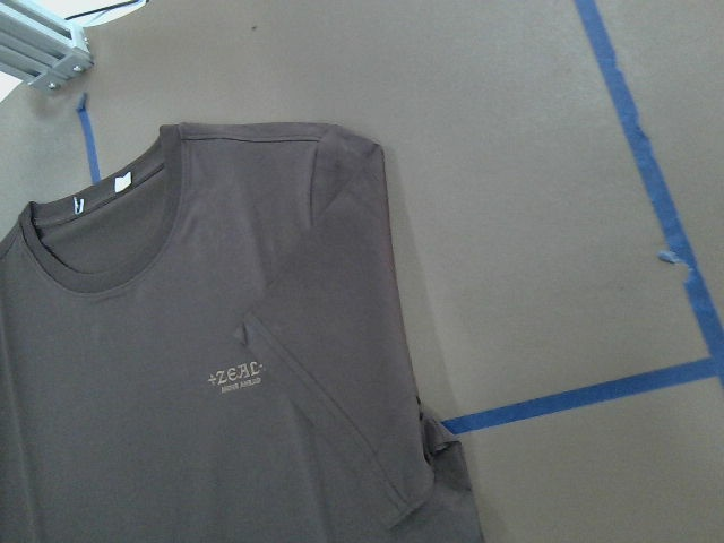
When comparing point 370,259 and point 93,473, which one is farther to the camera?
point 93,473

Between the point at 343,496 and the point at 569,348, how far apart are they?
173 millimetres

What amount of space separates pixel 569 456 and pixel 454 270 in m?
0.125

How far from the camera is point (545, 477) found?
298 millimetres

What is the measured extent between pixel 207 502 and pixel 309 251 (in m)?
0.202

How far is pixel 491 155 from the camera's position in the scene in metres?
0.326

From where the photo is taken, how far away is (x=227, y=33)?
41.7cm

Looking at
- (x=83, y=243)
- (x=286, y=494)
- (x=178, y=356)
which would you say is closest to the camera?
(x=286, y=494)

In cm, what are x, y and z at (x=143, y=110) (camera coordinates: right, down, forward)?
(-18.8, -13.6, 44.6)

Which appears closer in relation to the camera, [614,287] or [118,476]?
[614,287]

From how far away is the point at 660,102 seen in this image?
0.291 metres

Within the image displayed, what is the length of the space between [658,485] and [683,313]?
0.092 meters

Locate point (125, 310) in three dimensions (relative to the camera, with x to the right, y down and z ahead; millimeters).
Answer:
(-198, 34, 435)

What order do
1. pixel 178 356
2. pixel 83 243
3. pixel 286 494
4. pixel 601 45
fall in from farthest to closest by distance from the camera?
pixel 83 243
pixel 178 356
pixel 286 494
pixel 601 45

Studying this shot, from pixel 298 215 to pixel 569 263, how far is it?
0.185 m

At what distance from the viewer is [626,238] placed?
0.292m

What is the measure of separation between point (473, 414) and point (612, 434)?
0.076 m

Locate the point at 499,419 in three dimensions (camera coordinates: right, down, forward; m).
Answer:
(0.081, 0.089, 0.311)

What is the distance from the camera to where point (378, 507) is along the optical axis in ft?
1.081

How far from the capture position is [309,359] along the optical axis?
1.179 ft

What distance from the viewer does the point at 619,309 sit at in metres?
0.291

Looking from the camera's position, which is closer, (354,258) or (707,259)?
(707,259)

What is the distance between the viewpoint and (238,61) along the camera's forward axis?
411mm
